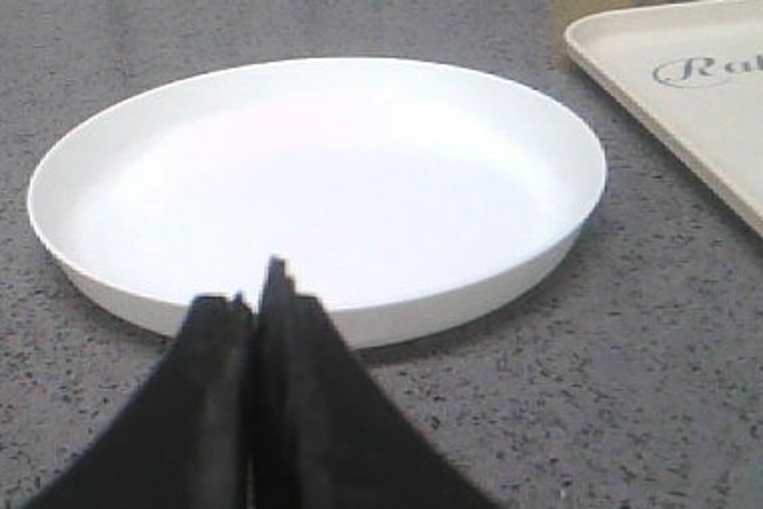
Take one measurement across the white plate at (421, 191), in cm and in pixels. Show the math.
Physical size ~ 17.3 cm
Opposite edges: (29, 202), (595, 202)
Size in pixels = 595 - 29 = 566 px
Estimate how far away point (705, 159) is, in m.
0.319
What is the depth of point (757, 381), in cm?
23.6
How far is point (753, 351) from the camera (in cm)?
24.7
